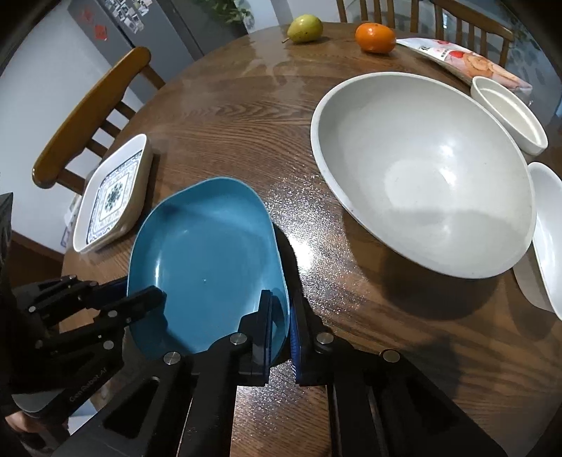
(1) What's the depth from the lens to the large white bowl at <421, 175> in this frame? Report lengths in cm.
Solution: It's roughly 13 cm from the lens.
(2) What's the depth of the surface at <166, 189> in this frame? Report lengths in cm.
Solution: It's roughly 20 cm from the lens.
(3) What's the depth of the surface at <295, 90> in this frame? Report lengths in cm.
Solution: It's roughly 20 cm from the lens.
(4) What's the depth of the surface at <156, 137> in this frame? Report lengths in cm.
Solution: It's roughly 25 cm from the lens.
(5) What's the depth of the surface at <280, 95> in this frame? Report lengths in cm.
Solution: It's roughly 21 cm from the lens.
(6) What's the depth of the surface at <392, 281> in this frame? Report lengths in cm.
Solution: It's roughly 12 cm from the lens.
